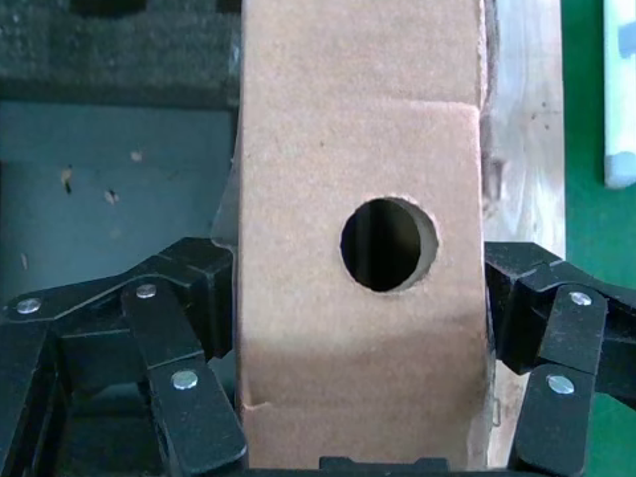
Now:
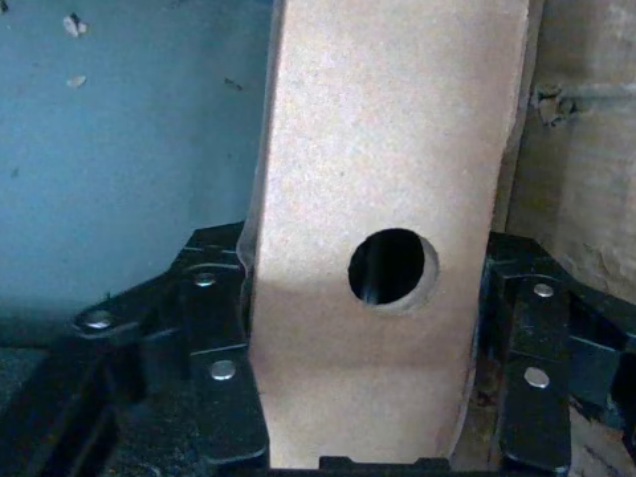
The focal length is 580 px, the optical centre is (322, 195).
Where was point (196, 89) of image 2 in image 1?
[189, 230]
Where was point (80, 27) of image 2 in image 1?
[115, 197]
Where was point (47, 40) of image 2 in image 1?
[94, 208]
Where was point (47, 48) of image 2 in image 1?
[94, 213]
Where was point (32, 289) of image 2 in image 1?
hidden
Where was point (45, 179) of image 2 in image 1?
hidden
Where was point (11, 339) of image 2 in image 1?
[71, 412]
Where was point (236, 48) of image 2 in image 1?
[213, 202]
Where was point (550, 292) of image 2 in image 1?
on the gripper
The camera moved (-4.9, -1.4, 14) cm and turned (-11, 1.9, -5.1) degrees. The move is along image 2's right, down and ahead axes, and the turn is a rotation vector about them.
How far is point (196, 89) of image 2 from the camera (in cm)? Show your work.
Match in image 1: (189, 230)
Lens distortion: small
Corrected for the turn = (189, 230) rotated by (11, -1.9, 5.1) degrees = (170, 105)
Shift in x = 170 − 196 = -26 px
Pixels from centre = 170 − 322 = -152 px
Depth = (focal length × move right − pixels from centre × move ahead) / shift = (580 × (-4.9) − (-152) × 14) / (-26) = (-2842 − (-2128)) / (-26) = -714 / (-26) = 27.5 cm
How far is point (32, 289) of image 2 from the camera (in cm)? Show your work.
Match in image 1: hidden, so can't triangulate
Estimated depth ≈ 28.0 cm
